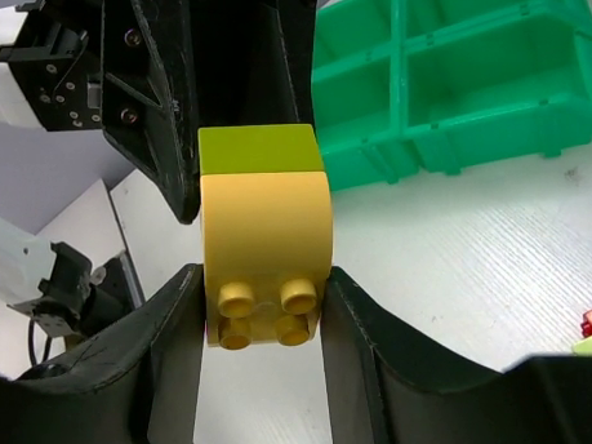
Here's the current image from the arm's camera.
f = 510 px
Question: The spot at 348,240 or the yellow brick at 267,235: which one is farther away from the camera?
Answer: The spot at 348,240 is the more distant one.

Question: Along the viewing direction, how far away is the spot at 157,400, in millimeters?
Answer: Depth: 84 millimeters.

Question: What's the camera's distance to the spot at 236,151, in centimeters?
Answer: 12.9 centimeters or so.

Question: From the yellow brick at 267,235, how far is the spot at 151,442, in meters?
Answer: Looks like 0.055 meters.

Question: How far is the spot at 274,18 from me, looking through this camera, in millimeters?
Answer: The depth is 175 millimeters.

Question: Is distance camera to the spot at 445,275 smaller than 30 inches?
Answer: Yes.

